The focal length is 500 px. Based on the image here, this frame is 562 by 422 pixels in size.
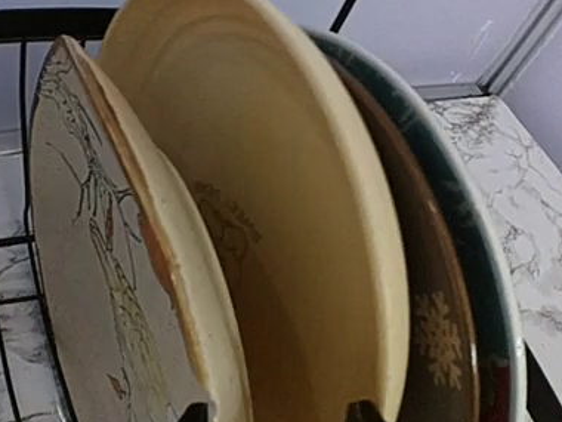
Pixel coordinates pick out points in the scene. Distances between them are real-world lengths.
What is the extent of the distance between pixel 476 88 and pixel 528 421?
0.45 m

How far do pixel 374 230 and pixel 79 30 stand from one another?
177 millimetres

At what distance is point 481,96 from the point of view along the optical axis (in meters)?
0.61

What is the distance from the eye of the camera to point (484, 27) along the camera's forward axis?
21.37 inches

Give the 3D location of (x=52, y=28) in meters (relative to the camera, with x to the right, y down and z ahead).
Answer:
(-0.103, -0.080, 0.197)

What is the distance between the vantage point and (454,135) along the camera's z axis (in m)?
0.53

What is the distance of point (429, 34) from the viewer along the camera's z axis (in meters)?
0.50

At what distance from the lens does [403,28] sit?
18.53 inches

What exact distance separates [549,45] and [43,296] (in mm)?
662

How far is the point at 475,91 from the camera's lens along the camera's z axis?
61.9 centimetres

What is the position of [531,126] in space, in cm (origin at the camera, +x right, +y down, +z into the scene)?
(35.8, -11.4, 64.4)

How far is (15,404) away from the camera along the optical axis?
22.6 centimetres

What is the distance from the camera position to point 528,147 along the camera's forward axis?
0.58 meters

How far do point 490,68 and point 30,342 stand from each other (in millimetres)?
644

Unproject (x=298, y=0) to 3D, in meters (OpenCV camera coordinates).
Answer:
(0.014, -0.166, 0.372)

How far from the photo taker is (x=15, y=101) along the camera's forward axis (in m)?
0.31
